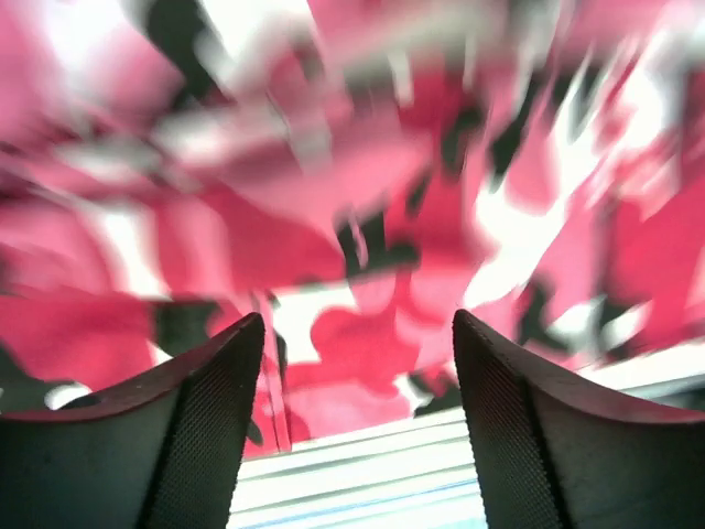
Which is at a greater distance from the camera, pixel (277,108) or pixel (407,464)?
From the camera's viewpoint, the farther of pixel (277,108) and pixel (407,464) is pixel (407,464).
between pixel (327,300) and pixel (355,409) which is further from camera
Of pixel (327,300) and pixel (355,409), the more remote from the camera is pixel (355,409).
From where the camera is, is pixel (631,344) the more distant one compared to pixel (129,410)?
Yes
For this image, determine the depth of pixel (257,455).
From the lens, pixel (257,455) is about 29 centimeters away.
